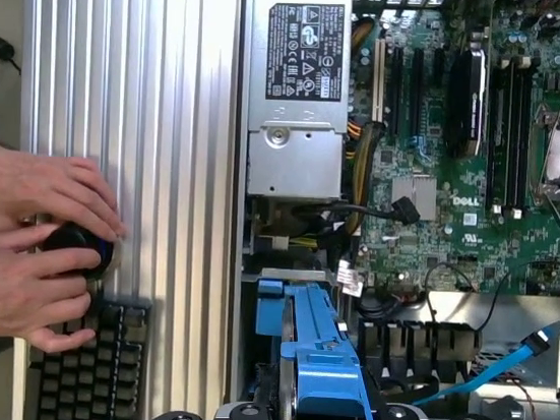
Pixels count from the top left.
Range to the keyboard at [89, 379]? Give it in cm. 41.0 centimetres
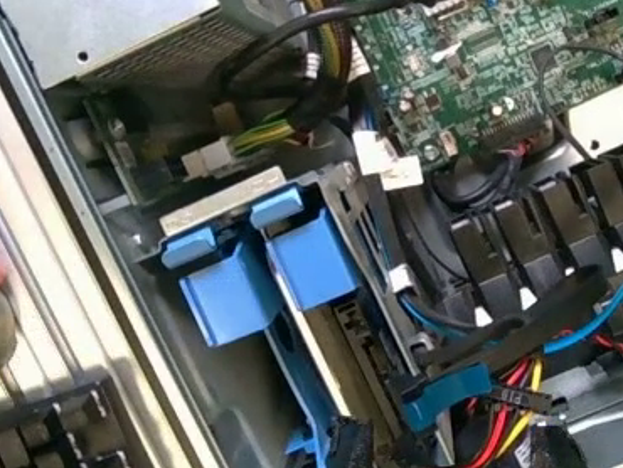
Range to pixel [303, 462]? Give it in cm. 27.8 centimetres
